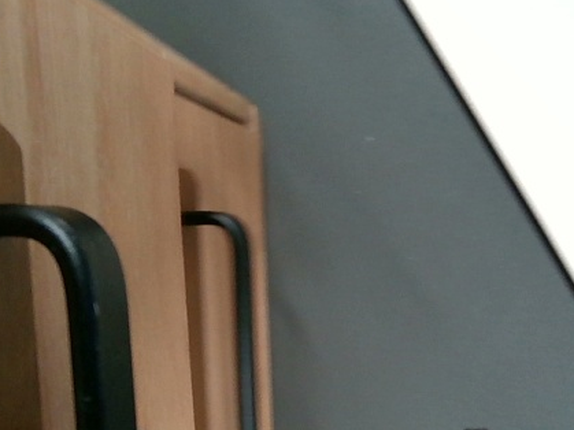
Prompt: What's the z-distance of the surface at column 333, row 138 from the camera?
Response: 0.377 metres

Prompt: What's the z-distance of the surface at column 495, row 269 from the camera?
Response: 0.345 metres

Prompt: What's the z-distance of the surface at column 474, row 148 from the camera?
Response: 0.349 metres

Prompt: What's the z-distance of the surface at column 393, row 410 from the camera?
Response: 0.364 metres

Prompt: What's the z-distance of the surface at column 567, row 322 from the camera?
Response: 0.331 metres

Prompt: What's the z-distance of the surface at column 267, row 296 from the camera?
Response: 0.391 metres

